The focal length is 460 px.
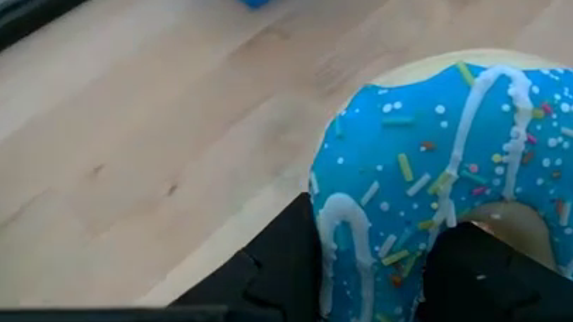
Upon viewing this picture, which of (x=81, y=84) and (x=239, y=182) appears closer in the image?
(x=239, y=182)

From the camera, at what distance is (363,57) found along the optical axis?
0.335 m

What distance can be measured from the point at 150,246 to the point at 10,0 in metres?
0.206

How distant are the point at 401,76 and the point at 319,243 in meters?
0.034

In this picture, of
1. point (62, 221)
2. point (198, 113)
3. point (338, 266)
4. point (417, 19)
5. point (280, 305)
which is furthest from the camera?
point (417, 19)

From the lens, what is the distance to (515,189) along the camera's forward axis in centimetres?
7.7

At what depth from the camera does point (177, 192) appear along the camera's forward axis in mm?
296

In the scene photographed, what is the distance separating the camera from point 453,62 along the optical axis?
3.13 inches

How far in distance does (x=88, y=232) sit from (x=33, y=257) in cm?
3.2

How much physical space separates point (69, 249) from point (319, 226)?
0.244 metres

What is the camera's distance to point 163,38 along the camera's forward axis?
0.341m

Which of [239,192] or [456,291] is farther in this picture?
[239,192]

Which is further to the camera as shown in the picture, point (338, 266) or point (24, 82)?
point (24, 82)

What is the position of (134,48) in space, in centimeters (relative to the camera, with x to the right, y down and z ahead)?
(-11.1, -8.3, 33.8)

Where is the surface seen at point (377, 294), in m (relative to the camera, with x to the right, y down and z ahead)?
(0.016, 0.023, 0.081)

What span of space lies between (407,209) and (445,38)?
30.4cm

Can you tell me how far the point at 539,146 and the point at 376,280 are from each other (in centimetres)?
3.6

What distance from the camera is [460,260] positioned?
7.3 cm

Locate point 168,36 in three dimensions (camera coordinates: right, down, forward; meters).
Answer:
(-0.088, -0.094, 0.342)

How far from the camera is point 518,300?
0.060 meters

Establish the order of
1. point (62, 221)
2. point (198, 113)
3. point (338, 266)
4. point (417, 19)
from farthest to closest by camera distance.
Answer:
1. point (417, 19)
2. point (198, 113)
3. point (62, 221)
4. point (338, 266)

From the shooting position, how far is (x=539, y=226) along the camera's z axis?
3.19 inches

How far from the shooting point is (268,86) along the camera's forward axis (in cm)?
32.5
